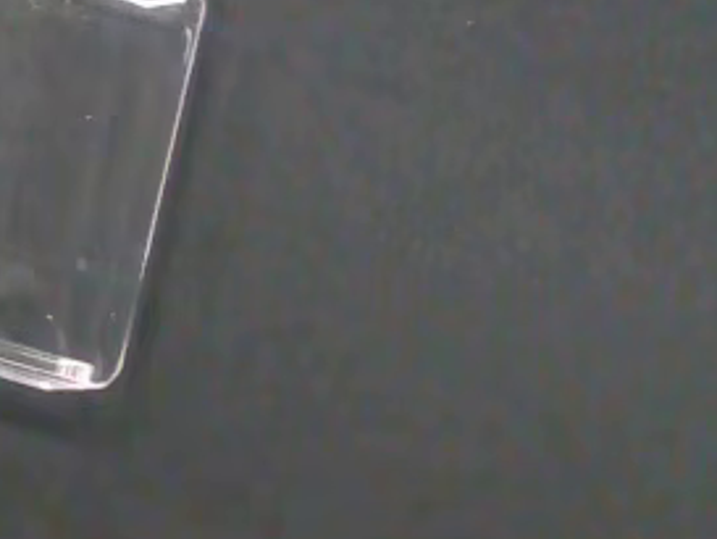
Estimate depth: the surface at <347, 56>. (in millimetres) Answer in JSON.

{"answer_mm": 365}

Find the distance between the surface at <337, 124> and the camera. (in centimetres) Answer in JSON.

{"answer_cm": 36}

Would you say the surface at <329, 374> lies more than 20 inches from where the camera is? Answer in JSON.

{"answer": false}

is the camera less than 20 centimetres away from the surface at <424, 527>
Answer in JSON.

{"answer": false}

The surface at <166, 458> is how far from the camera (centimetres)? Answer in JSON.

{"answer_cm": 32}

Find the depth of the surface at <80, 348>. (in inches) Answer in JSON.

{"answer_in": 13}

